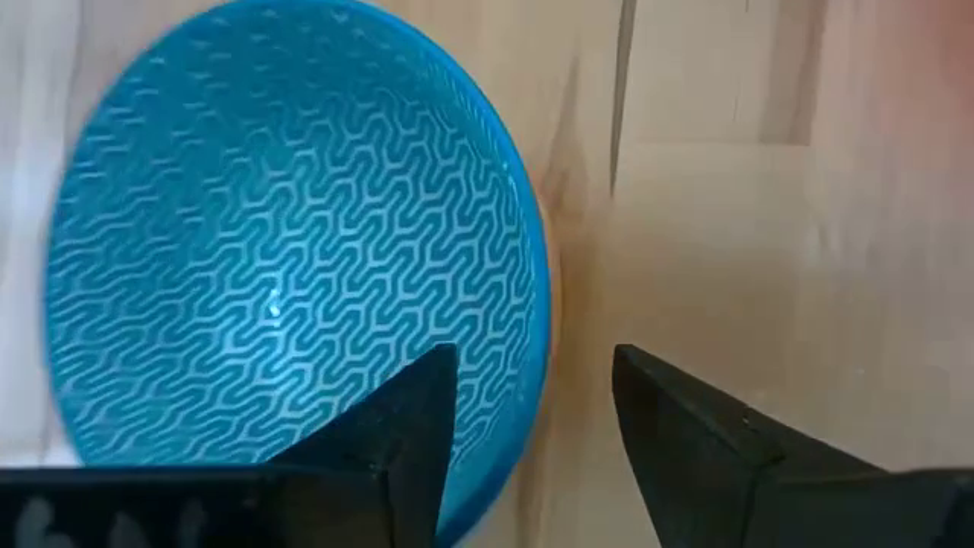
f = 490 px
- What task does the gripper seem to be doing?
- Grasping a bowl by its rim
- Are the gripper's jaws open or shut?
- The gripper's jaws are open.
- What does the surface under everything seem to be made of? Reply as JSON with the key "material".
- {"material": "wood"}
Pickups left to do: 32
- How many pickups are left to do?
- 32 pickups
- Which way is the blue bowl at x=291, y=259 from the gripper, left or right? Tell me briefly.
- Easy: left.
